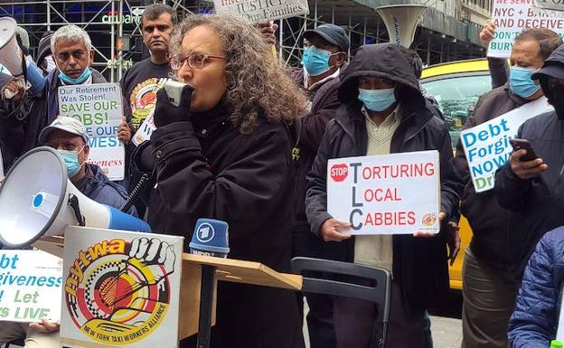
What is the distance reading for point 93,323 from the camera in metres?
2.35

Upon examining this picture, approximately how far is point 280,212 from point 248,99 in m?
0.36

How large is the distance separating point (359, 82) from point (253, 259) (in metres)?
1.80

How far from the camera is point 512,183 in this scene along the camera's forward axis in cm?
386

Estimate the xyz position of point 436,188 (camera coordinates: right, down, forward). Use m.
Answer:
(0.70, 0.07, 3.89)

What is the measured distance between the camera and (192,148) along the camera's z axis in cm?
239

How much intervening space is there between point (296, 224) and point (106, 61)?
68.1 feet

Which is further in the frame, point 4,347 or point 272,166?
point 4,347

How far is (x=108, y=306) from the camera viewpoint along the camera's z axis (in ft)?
7.63

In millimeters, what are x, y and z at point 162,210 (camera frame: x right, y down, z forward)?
(-360, 109, 2483)

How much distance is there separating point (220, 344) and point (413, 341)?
5.72 ft

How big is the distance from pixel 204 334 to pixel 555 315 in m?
1.70

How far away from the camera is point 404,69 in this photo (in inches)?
156

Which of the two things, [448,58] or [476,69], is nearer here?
[476,69]

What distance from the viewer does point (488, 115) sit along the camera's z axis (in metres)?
4.69

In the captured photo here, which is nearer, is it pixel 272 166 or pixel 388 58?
pixel 272 166

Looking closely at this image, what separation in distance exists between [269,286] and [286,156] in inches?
16.4

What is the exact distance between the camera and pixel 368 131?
4228mm

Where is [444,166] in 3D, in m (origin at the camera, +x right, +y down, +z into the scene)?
(0.80, -0.04, 4.20)

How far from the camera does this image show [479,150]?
4345mm

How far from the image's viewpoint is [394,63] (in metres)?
3.97

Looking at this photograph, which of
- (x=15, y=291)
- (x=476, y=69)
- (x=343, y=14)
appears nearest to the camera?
(x=15, y=291)

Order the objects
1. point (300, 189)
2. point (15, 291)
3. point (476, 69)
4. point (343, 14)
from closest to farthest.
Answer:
1. point (15, 291)
2. point (300, 189)
3. point (476, 69)
4. point (343, 14)
